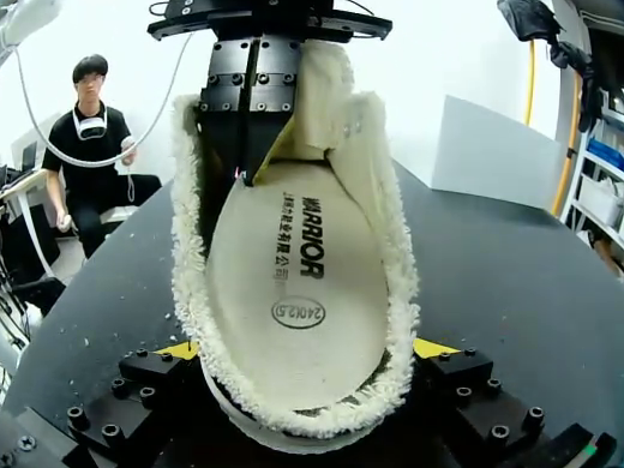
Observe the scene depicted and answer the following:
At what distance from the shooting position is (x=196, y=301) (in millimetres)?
69

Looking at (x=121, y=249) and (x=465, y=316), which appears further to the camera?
(x=121, y=249)

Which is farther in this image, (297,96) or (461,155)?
(461,155)

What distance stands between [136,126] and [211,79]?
5.495 ft

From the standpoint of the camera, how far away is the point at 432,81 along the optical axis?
125.1cm

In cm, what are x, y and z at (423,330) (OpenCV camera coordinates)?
(6.3, 5.3, 12.5)

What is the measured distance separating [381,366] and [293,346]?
0.027 meters

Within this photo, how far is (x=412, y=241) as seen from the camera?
20.7cm

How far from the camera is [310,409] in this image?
56 millimetres

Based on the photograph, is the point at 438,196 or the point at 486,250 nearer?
the point at 486,250

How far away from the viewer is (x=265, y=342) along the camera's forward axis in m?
0.069

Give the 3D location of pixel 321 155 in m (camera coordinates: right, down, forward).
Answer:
(0.005, -0.044, 0.136)

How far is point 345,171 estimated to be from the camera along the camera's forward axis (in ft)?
0.410

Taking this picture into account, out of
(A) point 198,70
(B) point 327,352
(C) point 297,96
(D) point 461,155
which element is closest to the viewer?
(B) point 327,352

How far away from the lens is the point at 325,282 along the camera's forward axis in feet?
0.285

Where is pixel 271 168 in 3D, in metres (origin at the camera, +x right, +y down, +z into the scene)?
(-0.021, -0.035, 0.130)

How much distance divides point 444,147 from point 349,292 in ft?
1.030

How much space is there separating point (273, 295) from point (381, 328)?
37mm

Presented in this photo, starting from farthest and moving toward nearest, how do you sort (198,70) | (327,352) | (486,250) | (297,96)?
1. (198,70)
2. (486,250)
3. (297,96)
4. (327,352)

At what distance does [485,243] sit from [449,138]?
0.166 metres

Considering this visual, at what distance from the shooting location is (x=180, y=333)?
0.113 m

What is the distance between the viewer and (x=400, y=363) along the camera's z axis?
6.4 cm

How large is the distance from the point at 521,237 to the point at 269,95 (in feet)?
1.026
